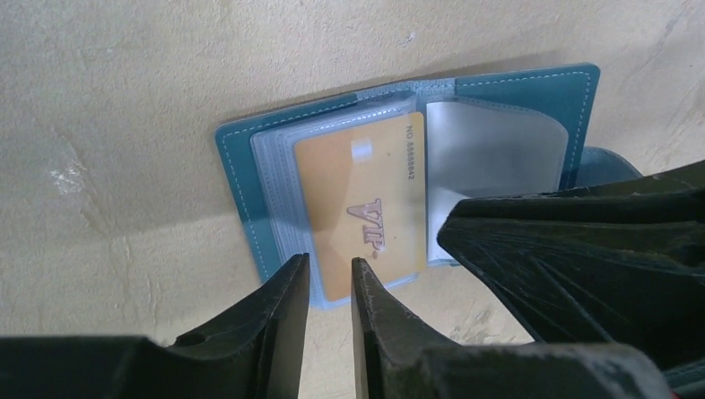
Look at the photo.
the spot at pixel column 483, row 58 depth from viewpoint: 7 inches
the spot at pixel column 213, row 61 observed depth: 5 inches
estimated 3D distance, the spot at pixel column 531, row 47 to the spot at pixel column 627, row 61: 3 inches
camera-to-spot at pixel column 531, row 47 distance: 7 inches
